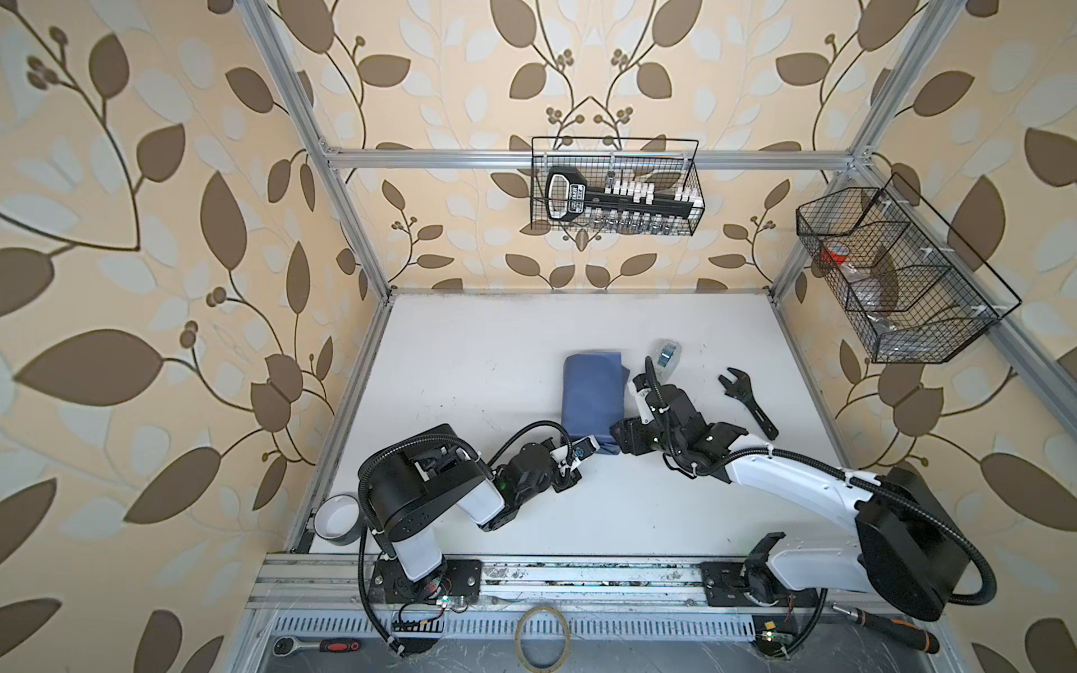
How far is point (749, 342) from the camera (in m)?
1.11
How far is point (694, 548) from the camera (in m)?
0.80
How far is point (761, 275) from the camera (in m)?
1.22
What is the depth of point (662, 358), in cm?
102.3
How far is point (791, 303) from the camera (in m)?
1.21
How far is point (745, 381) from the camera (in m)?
1.02
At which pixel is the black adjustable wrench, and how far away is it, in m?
(740, 389), 1.007 m
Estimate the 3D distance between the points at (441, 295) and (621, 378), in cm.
61.0
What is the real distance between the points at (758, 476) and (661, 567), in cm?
34.3
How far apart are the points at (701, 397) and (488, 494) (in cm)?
61.0
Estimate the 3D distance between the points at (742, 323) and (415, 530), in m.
0.98
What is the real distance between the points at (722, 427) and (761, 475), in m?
0.11
